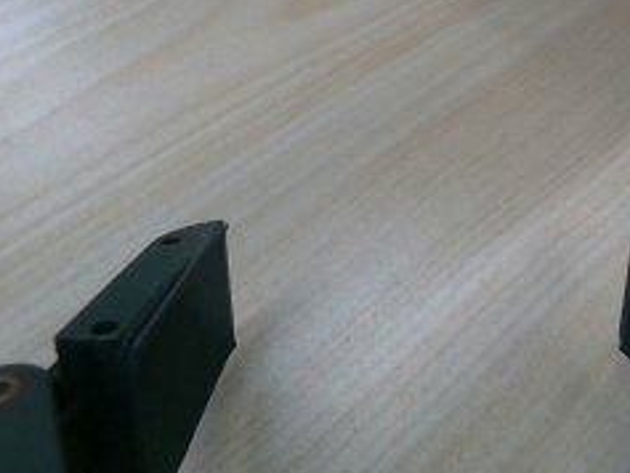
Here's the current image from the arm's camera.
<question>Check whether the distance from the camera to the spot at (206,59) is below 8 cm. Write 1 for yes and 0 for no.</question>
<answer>0</answer>
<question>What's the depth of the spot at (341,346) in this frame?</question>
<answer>About 11.5 cm.</answer>
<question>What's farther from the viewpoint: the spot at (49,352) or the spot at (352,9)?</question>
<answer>The spot at (352,9).</answer>
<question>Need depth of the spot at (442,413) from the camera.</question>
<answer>About 10.7 cm.</answer>
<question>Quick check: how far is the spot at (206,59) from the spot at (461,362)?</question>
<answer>About 10.2 cm.</answer>
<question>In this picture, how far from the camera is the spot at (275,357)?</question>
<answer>About 11.5 cm.</answer>
